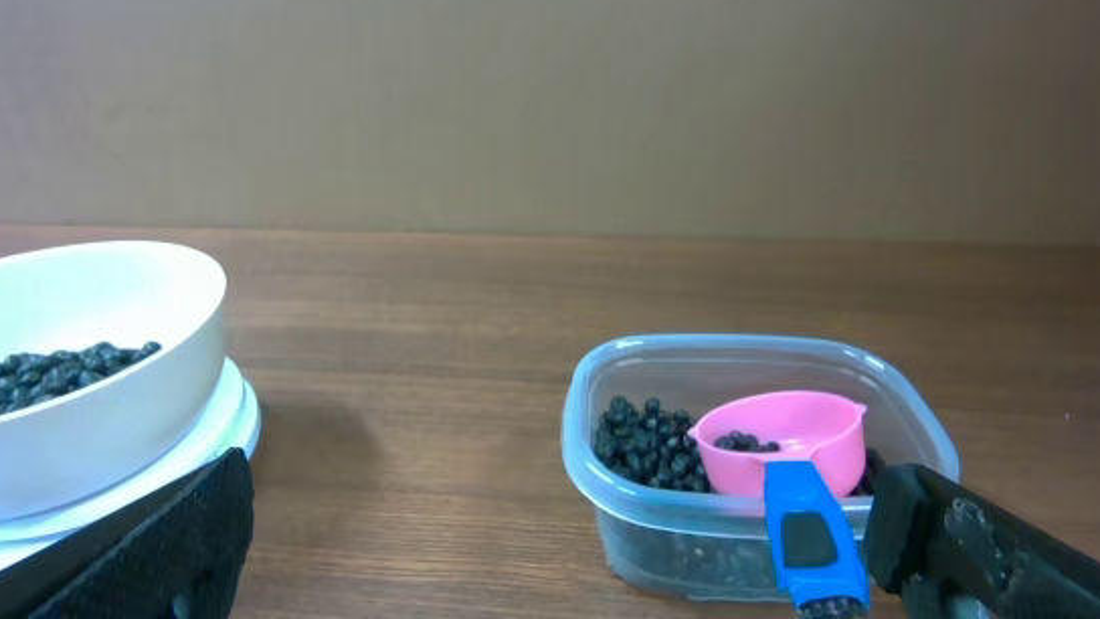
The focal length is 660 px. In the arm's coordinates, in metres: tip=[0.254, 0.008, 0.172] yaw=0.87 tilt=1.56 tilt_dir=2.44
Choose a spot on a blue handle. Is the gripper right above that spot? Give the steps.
Blue handle: pixel (809, 531)
Where the gripper would land: below the picture
Offset right in the picture ~ 0.075 m
Offset up in the picture ~ 0.077 m
Picture right, in the arm's axes = (cos(yaw), sin(yaw)) = (cos(0.87), sin(0.87)) = (0.645, 0.764)
Picture up, in the arm's axes = (-sin(yaw), cos(yaw)) = (-0.764, 0.645)
Move = offset right * picture right + offset up * picture up = 0.075 * (0.645, 0.764) + 0.077 * (-0.764, 0.645) = (-0.010, 0.107) m
Target = tip + move = (0.254, 0.008) + (-0.010, 0.107) = (0.244, 0.115) m
Length of the move = sqrt((-0.010)**2 + 0.107**2) = 0.107 m
Lined up (within 0.02 m)? 0.107 >= 0.02, so no
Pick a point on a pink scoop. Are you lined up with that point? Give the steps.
Pink scoop: pixel (805, 419)
Where the gripper would land: below the picture
Offset right in the picture ~ 0.114 m
Offset up in the picture ~ 0.185 m
Picture right, in the arm's axes = (cos(yaw), sin(yaw)) = (cos(0.87), sin(0.87)) = (0.645, 0.764)
Picture up, in the arm's axes = (-sin(yaw), cos(yaw)) = (-0.764, 0.645)
Move = offset right * picture right + offset up * picture up = 0.114 * (0.645, 0.764) + 0.185 * (-0.764, 0.645) = (-0.068, 0.206) m
Target = tip + move = (0.254, 0.008) + (-0.068, 0.206) = (0.186, 0.214) m
Length of the move = sqrt((-0.068)**2 + 0.206**2) = 0.217 m
Lined up (within 0.02 m)? 0.217 >= 0.02, so no
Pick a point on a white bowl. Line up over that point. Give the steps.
White bowl: pixel (126, 294)
Where the gripper would land: below the picture
Offset right in the picture ~ -0.257 m
Offset up in the picture ~ 0.254 m
Picture right, in the arm's axes = (cos(yaw), sin(yaw)) = (cos(0.87), sin(0.87)) = (0.645, 0.764)
Picture up, in the arm's axes = (-sin(yaw), cos(yaw)) = (-0.764, 0.645)
Move = offset right * picture right + offset up * picture up = -0.257 * (0.645, 0.764) + 0.254 * (-0.764, 0.645) = (-0.360, -0.033) m
Target = tip + move = (0.254, 0.008) + (-0.360, -0.033) = (-0.106, -0.025) m
Length of the move = sqrt((-0.360)**2 + (-0.033)**2) = 0.362 m
Lined up before moving (within 0.02 m)? 0.362 >= 0.02, so no
